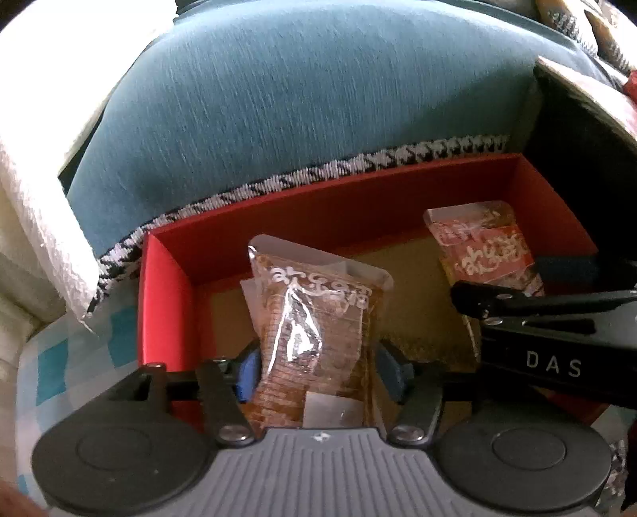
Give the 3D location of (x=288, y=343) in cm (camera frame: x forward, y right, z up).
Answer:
(12.8, -1.5, -3.0)

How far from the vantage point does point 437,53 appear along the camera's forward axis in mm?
147

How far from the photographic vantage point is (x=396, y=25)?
140mm

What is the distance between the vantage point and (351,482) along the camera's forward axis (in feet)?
0.149

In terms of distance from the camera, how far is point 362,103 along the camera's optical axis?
15.2cm

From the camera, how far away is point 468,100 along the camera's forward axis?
0.173m

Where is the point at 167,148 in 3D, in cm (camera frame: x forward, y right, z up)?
(13.0, -8.1, 6.7)

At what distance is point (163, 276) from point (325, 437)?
5.71 inches

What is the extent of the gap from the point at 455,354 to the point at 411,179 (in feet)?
0.395

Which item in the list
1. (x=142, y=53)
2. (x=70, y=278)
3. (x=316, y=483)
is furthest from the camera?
(x=142, y=53)

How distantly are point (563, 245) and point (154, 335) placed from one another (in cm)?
27.6

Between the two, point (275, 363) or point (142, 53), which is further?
point (142, 53)

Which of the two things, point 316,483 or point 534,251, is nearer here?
point 316,483

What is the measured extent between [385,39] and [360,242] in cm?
14.7

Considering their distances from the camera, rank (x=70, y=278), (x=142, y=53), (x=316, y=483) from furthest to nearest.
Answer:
(x=142, y=53), (x=70, y=278), (x=316, y=483)

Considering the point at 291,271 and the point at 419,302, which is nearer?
the point at 291,271

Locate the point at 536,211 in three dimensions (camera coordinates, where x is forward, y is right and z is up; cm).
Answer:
(18.9, 17.2, 5.2)

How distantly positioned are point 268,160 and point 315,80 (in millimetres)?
54

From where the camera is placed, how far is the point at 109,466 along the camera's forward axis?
0.128 feet

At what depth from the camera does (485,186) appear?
20.7 centimetres

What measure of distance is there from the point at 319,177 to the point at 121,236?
12.7 cm

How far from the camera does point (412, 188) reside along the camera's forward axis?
7.49 inches

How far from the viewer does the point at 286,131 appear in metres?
0.148
